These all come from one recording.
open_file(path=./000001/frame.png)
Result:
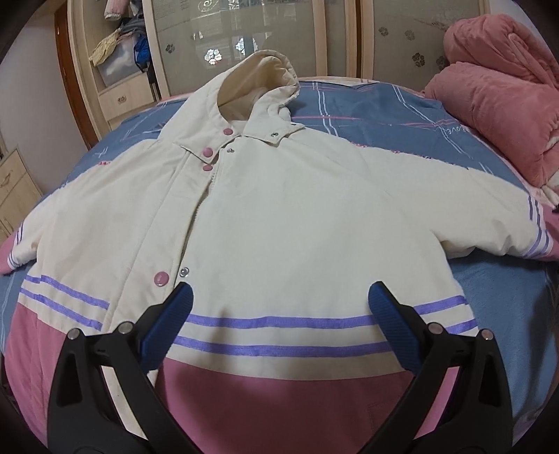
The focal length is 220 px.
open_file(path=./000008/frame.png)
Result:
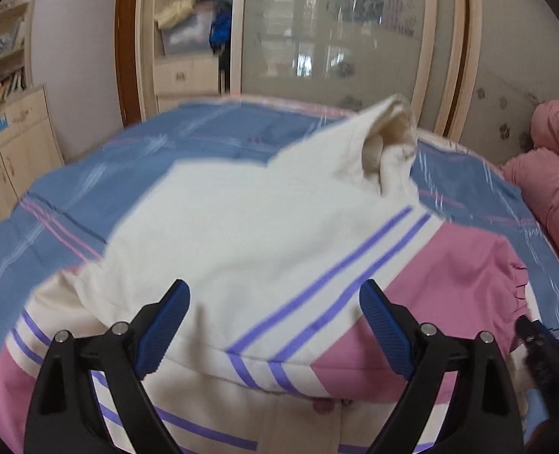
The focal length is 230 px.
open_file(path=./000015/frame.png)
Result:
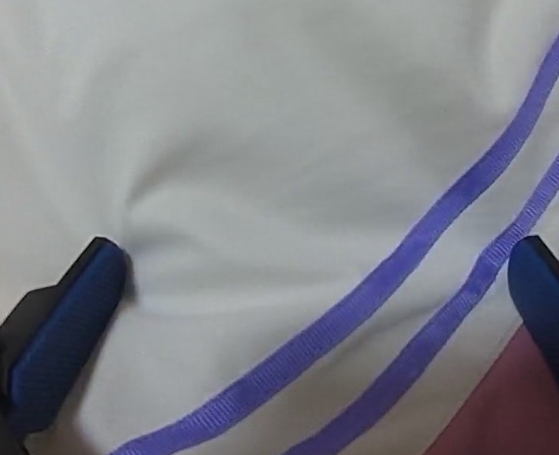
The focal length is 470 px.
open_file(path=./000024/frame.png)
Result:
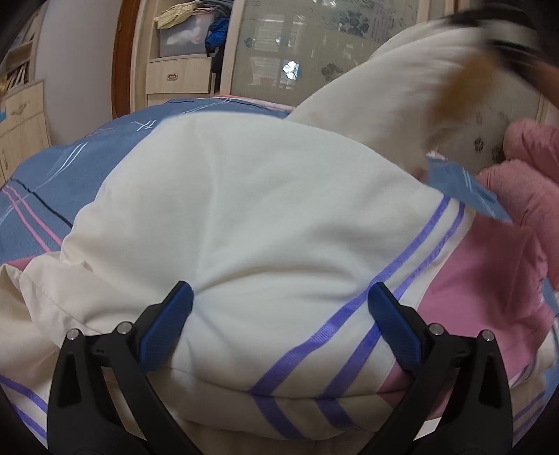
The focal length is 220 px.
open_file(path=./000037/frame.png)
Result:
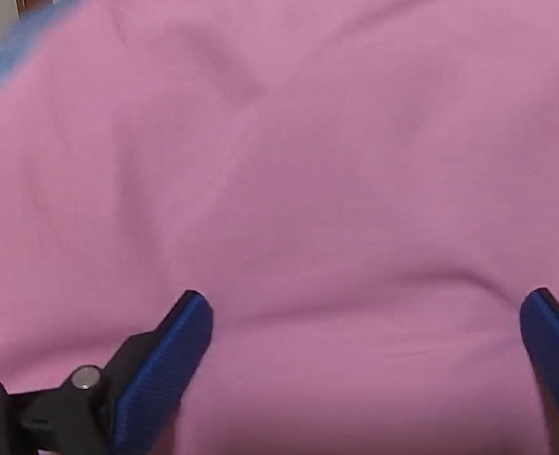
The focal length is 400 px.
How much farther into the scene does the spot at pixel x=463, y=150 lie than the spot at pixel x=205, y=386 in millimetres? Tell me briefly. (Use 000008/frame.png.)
It's 534 mm farther away.
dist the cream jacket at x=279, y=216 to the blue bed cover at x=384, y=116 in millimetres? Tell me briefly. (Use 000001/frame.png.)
The distance is about 456 mm.
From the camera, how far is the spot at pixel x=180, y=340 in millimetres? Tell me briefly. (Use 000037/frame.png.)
It's 97 mm away.
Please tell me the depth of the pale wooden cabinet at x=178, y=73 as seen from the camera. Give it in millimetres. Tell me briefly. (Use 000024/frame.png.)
Close to 838 mm.
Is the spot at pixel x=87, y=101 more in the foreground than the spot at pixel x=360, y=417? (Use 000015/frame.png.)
No
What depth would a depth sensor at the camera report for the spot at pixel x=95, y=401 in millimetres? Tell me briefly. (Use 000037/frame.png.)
Roughly 72 mm from the viewpoint.
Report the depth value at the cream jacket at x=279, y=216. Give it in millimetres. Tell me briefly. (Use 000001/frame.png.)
It's roughly 203 mm from the lens.
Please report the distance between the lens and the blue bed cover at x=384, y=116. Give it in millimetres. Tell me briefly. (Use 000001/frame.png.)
455 mm from the camera.
